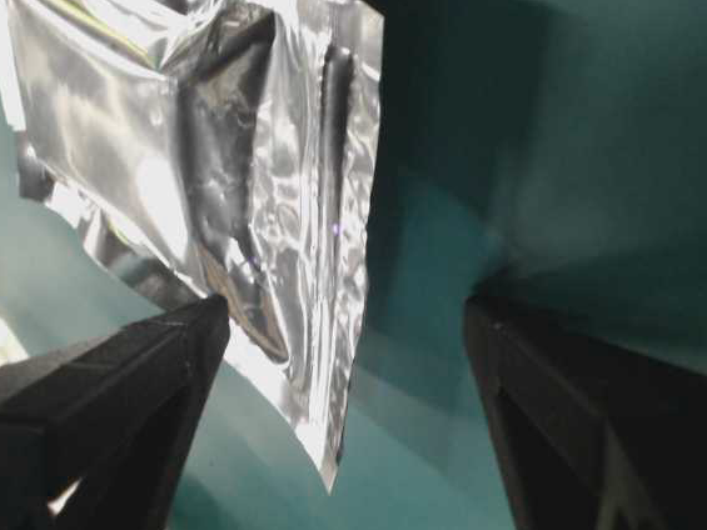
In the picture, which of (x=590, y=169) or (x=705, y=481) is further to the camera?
(x=590, y=169)

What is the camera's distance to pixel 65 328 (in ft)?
1.27

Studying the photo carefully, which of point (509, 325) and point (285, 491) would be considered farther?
point (285, 491)

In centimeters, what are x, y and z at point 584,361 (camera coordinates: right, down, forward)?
(3.1, 1.3, 10.8)

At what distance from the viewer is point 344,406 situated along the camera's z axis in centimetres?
18.5

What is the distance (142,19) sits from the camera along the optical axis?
0.662 ft

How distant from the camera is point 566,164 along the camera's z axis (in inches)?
5.46

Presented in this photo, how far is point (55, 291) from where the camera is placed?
377mm

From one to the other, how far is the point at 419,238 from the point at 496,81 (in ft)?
0.14

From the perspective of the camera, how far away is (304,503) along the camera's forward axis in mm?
267

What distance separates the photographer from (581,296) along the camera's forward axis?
147mm

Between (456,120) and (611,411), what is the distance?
0.251 feet

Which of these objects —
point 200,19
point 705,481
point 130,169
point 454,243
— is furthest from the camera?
point 130,169

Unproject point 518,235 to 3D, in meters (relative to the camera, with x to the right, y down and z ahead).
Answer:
(0.031, -0.005, 0.153)

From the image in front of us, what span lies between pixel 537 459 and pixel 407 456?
9.0 centimetres

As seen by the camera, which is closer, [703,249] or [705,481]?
[705,481]

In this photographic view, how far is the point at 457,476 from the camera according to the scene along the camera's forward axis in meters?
0.20

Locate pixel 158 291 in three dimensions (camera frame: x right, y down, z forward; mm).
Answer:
(-58, 8, 243)

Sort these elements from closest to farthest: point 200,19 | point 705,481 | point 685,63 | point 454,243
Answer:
point 705,481, point 685,63, point 454,243, point 200,19

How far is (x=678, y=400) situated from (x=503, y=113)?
6.7cm

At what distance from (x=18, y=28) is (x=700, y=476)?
22.8 centimetres

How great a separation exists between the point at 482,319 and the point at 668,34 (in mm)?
52

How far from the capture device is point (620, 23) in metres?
0.12
